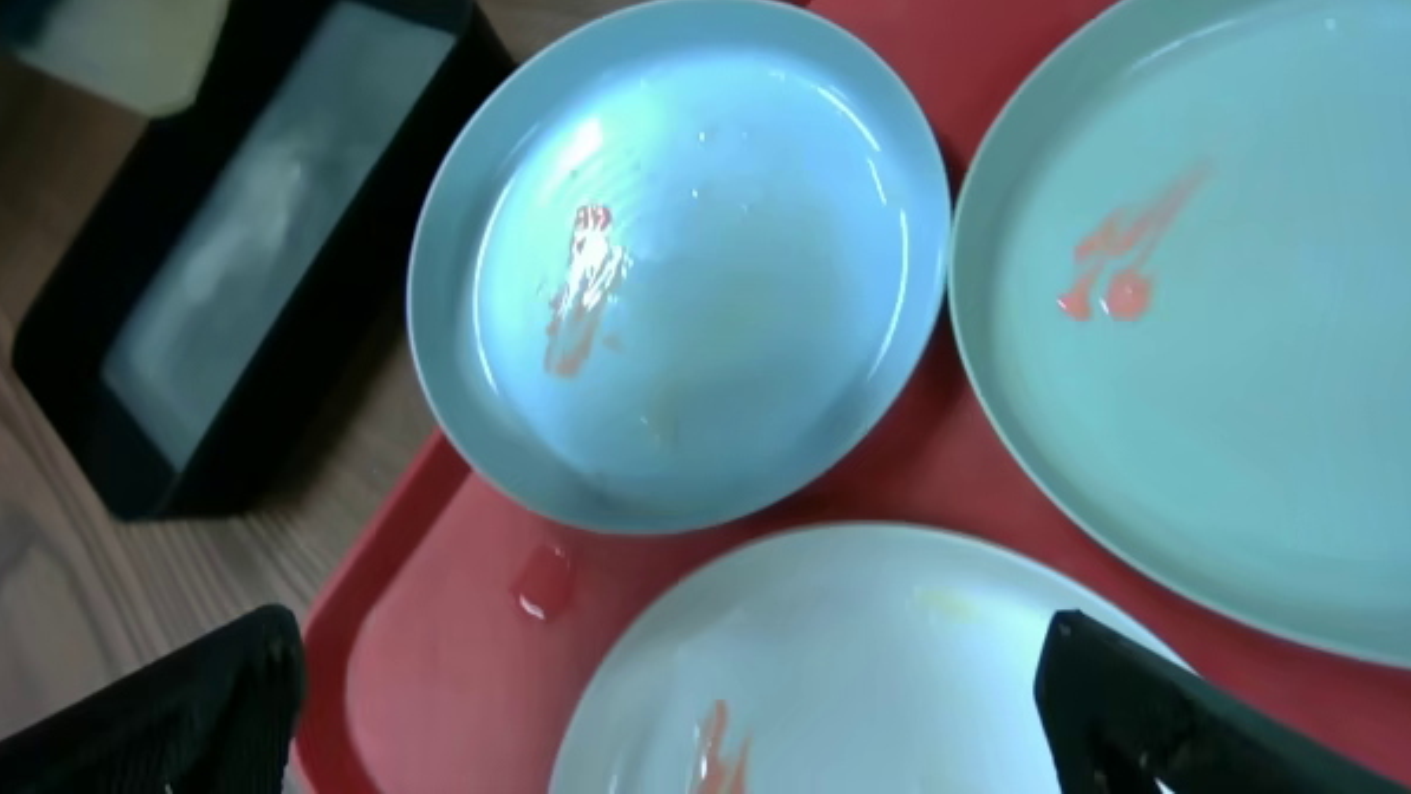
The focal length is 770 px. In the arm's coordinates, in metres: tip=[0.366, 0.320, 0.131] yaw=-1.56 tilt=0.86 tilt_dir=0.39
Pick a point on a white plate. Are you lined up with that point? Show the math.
White plate: at (859, 629)
Spot straight below the gripper: (863, 648)
Gap right in the picture ~ -0.001 m
Gap up in the picture ~ 0.004 m
Picture right, in the arm's axes = (cos(yaw), sin(yaw)) = (cos(-1.56), sin(-1.56)) = (0.011, -1.000)
Picture up, in the arm's axes = (-sin(yaw), cos(yaw)) = (1.000, 0.011)
Move = gap right * picture right + gap up * picture up = -0.001 * (0.011, -1.000) + 0.004 * (1.000, 0.011) = (0.004, 0.001) m
Target = tip + move = (0.366, 0.320) + (0.004, 0.001) = (0.370, 0.321) m
Distance to move = sqrt(0.004**2 + 0.001**2) = 0.004 m
Lined up (within 0.02 m)? 0.004 < 0.02, so yes
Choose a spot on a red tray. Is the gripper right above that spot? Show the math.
Red tray: at (450, 679)
Spot straight below the gripper: (863, 648)
Gap right in the picture ~ -0.144 m
Gap up in the picture ~ -0.012 m
Picture right, in the arm's axes = (cos(yaw), sin(yaw)) = (cos(-1.56), sin(-1.56)) = (0.011, -1.000)
Picture up, in the arm's axes = (-sin(yaw), cos(yaw)) = (1.000, 0.011)
Move = gap right * picture right + gap up * picture up = -0.144 * (0.011, -1.000) + (-0.012) * (1.000, 0.011) = (-0.014, 0.144) m
Target = tip + move = (0.366, 0.320) + (-0.014, 0.144) = (0.352, 0.464) m
Distance to move = sqrt((-0.014)**2 + 0.144**2) = 0.145 m
Lined up (within 0.02 m)? 0.145 >= 0.02, so no
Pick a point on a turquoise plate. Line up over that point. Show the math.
Turquoise plate: at (681, 251)
Spot straight below the gripper: (863, 648)
Gap right in the picture ~ -0.051 m
Gap up in the picture ~ 0.128 m
Picture right, in the arm's axes = (cos(yaw), sin(yaw)) = (cos(-1.56), sin(-1.56)) = (0.011, -1.000)
Picture up, in the arm's axes = (-sin(yaw), cos(yaw)) = (1.000, 0.011)
Move = gap right * picture right + gap up * picture up = -0.051 * (0.011, -1.000) + 0.128 * (1.000, 0.011) = (0.127, 0.052) m
Target = tip + move = (0.366, 0.320) + (0.127, 0.052) = (0.493, 0.372) m
Distance to move = sqrt(0.127**2 + 0.052**2) = 0.137 m
Already lined up (within 0.02 m)? 0.137 >= 0.02, so no
